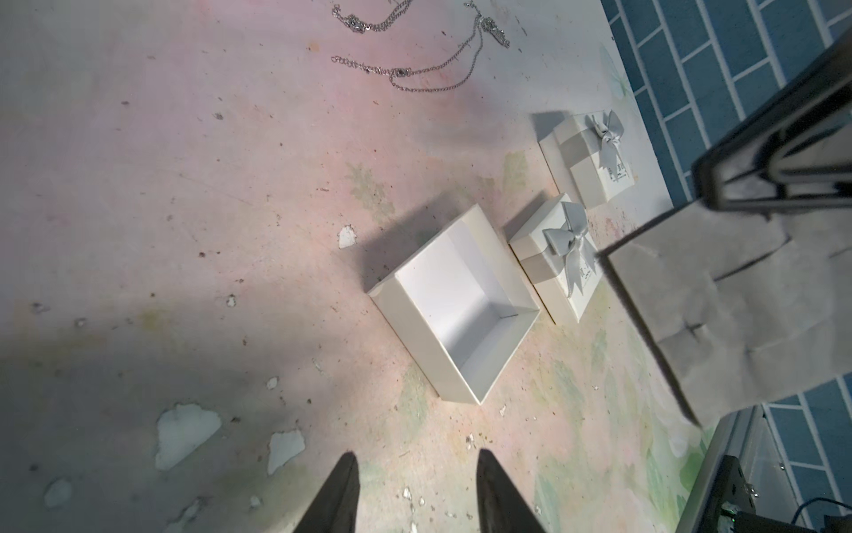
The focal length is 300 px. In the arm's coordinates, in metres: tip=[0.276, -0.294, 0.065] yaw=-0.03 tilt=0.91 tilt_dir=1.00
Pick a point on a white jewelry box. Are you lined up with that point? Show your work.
White jewelry box: pixel (461, 304)
Where the gripper would land if lowered straight down: (355, 432)
Offset right in the picture ≈ 0.064 m
Offset up in the picture ≈ 0.062 m
Picture right, in the arm's axes = (cos(yaw), sin(yaw)) = (cos(-0.03), sin(-0.03)) = (1.000, -0.030)
Picture up, in the arm's axes = (-sin(yaw), cos(yaw)) = (0.030, 1.000)
Move = offset right × picture right + offset up × picture up = 0.064 × (1.000, -0.030) + 0.062 × (0.030, 1.000) = (0.066, 0.060) m
Target = tip + move = (0.276, -0.294) + (0.066, 0.060) = (0.342, -0.234) m
Length of the move = √(0.066² + 0.060²) = 0.089 m
Lined up (within 0.02 m)? 0.089 ≥ 0.02, so no
